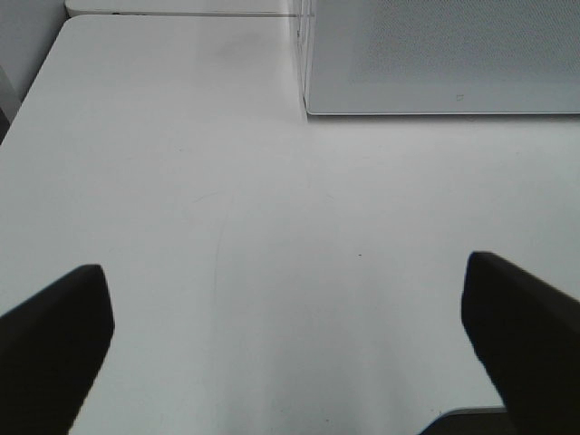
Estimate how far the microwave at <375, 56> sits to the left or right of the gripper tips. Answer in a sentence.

Lining my fingers up with the microwave at <375, 56> takes a sideways move of 0.098 m to the right.

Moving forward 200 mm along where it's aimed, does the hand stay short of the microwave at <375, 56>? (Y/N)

Y.

